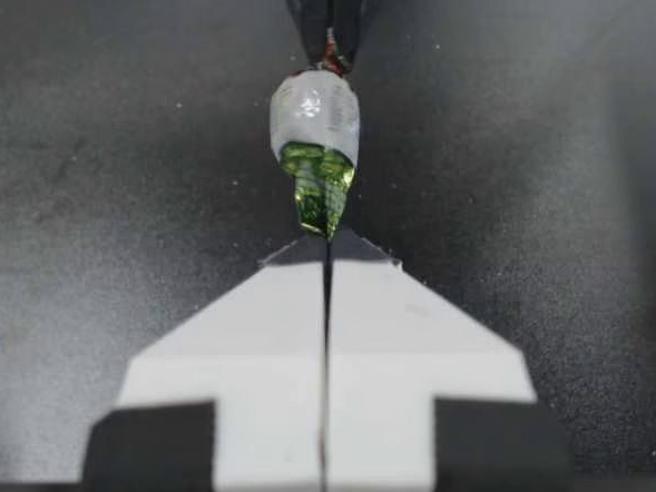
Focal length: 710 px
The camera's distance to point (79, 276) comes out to 37.8 cm.
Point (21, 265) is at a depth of 38.3 cm.
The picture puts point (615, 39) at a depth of 43.0 cm.
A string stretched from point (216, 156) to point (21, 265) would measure 12.2 cm.
